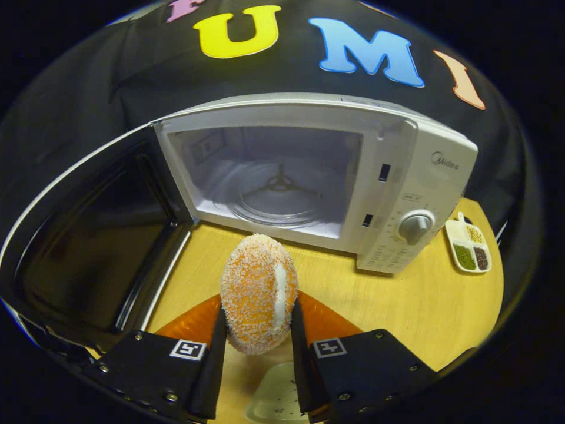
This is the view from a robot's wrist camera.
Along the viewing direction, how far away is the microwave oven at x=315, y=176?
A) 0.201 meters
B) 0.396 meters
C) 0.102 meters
B
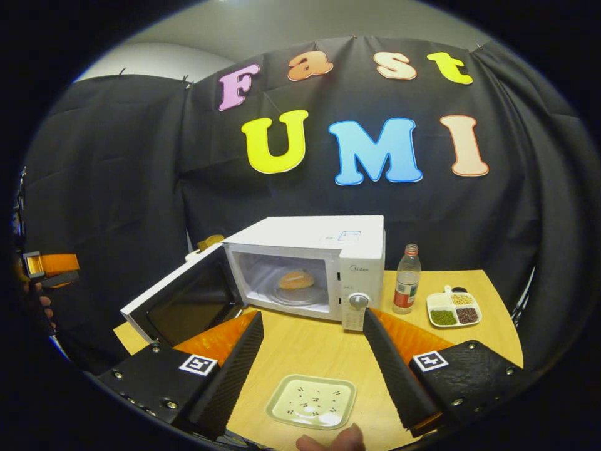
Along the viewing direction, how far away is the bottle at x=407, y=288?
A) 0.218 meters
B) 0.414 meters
B
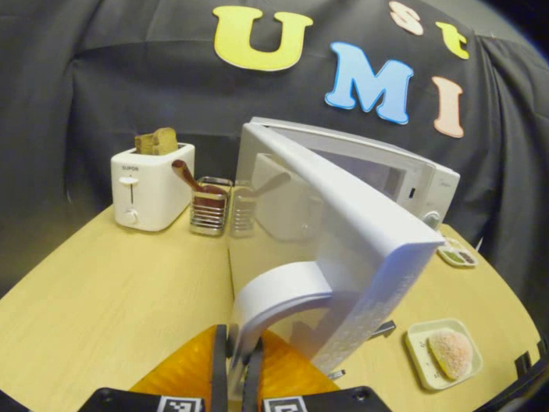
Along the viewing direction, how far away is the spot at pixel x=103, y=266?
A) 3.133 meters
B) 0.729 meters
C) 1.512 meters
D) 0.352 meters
D
